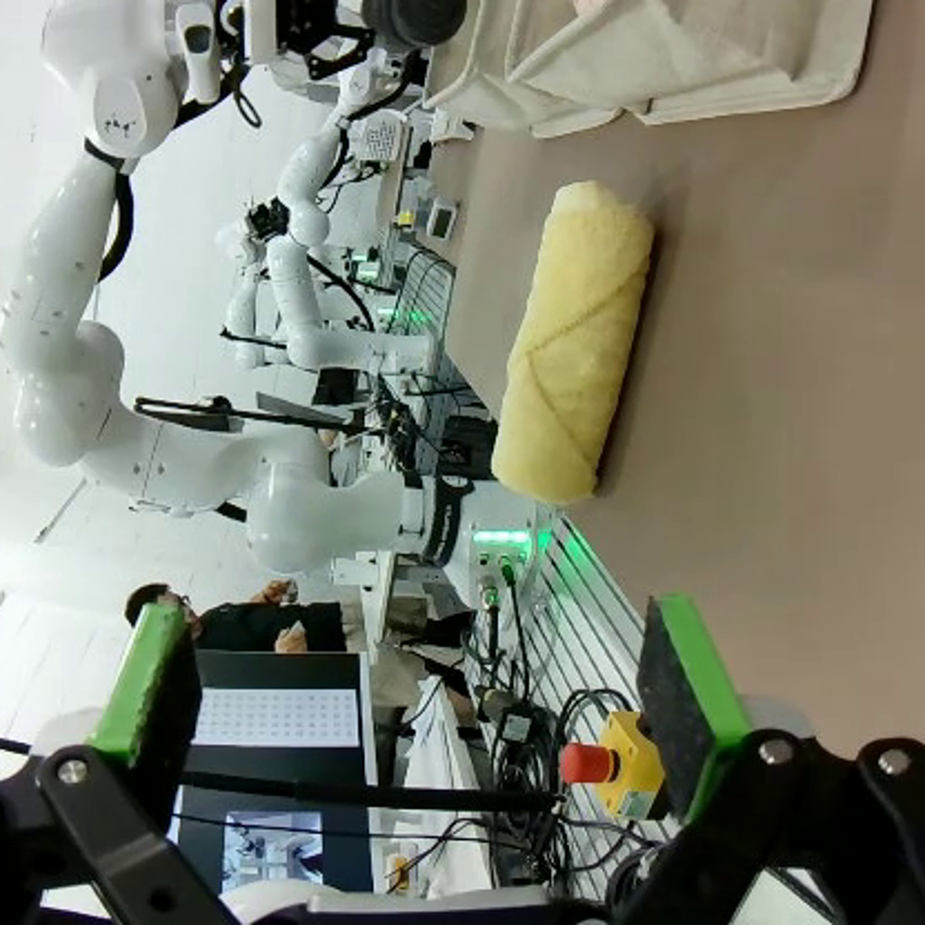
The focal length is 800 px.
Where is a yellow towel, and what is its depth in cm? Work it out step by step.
Pixel: (577, 336)
Edges: (534, 498), (610, 192)
Size in the image = √((610 − 534)² + (498 − 192)²) = 315 px
Actual size ≈ 22.7 cm
Distance = focal length × actual size / size in the image = 800 × 22.7 / 315 = 57.7 cm
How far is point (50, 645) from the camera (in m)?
3.371
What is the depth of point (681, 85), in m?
0.414
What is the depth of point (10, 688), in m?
3.031
